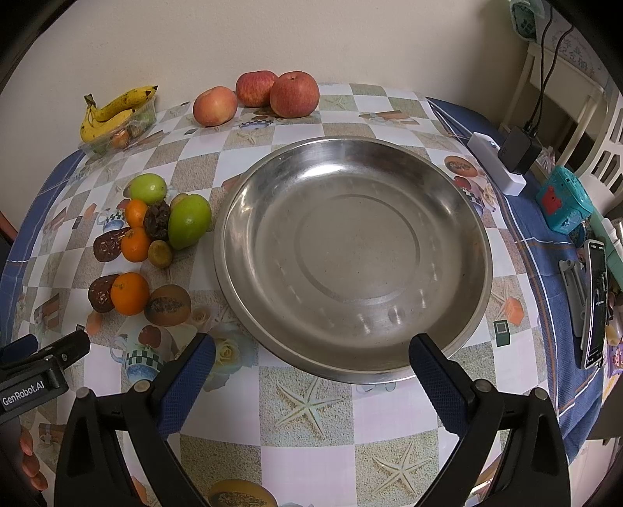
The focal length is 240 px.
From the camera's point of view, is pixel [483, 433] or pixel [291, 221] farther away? pixel [291, 221]
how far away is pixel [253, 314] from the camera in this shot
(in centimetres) 14.7
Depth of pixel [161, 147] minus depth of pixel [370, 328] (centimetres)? 11.5
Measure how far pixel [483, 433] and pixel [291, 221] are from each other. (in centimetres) 20.2
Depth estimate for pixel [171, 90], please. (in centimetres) 33.7
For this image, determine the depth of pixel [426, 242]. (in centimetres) 20.1
